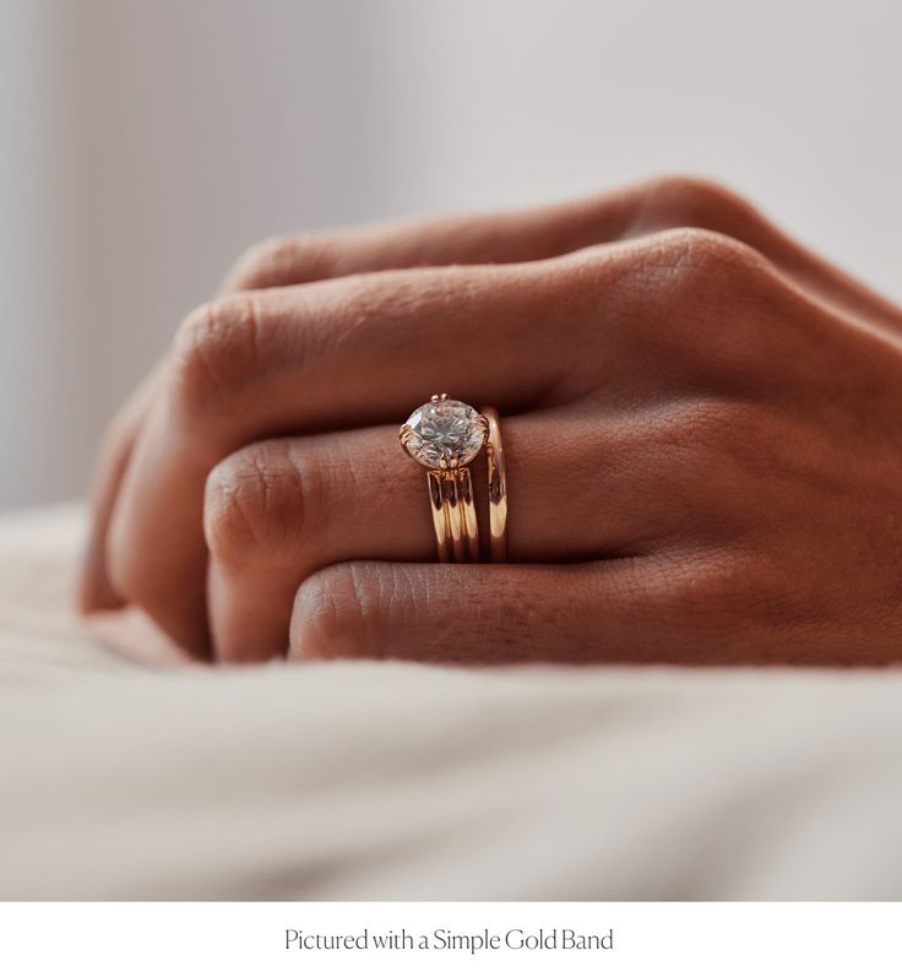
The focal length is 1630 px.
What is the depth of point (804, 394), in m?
0.187
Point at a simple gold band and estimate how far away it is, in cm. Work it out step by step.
Pixel: (496, 487)
Edge pixels: (493, 407), (500, 562)
Apparent size = sqrt((500 - 493)^2 + (562 - 407)^2) = 155 px
Actual size: about 1.7 cm
Depth = focal length * actual size / apparent size = 1630 * 1.7 / 155 = 17.9 cm
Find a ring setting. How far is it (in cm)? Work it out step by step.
Pixel: (452, 476)
Edge pixels: (441, 394), (477, 560)
Apparent size = sqrt((477 - 441)^2 + (560 - 394)^2) = 170 px
Actual size: about 1.8 cm
Depth = focal length * actual size / apparent size = 1630 * 1.8 / 170 = 17.3 cm
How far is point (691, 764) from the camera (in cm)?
12.3
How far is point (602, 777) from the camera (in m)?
0.124
